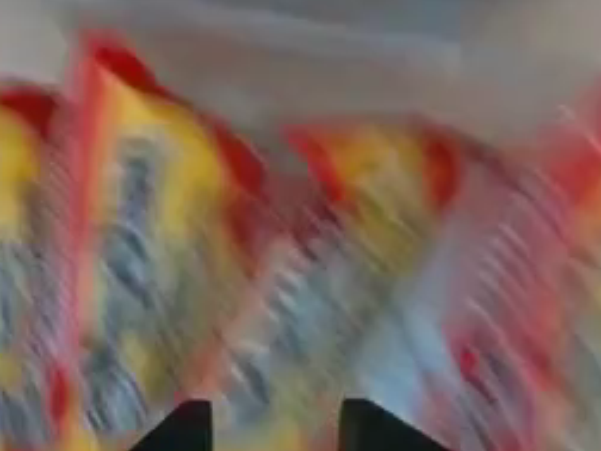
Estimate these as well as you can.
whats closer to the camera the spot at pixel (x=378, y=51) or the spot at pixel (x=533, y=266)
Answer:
The spot at pixel (x=533, y=266)
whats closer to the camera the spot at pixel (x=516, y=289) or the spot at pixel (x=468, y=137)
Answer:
The spot at pixel (x=516, y=289)
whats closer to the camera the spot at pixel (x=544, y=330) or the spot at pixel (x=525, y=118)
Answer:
The spot at pixel (x=544, y=330)
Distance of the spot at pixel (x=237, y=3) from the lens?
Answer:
0.308 metres
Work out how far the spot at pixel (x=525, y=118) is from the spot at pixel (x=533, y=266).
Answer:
0.114 metres
